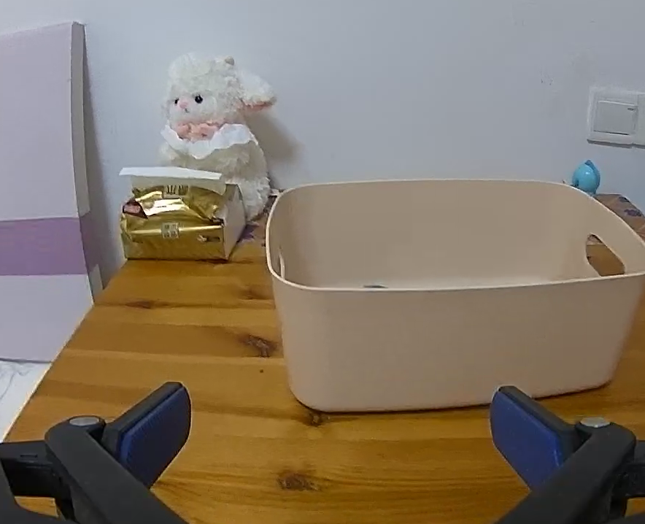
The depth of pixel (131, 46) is 0.748 meters.
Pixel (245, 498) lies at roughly 0.337 meters from the camera.
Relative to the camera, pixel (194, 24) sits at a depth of 0.734 meters.
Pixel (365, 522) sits 0.316 meters from the camera.
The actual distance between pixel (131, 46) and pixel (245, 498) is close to 0.677 meters.
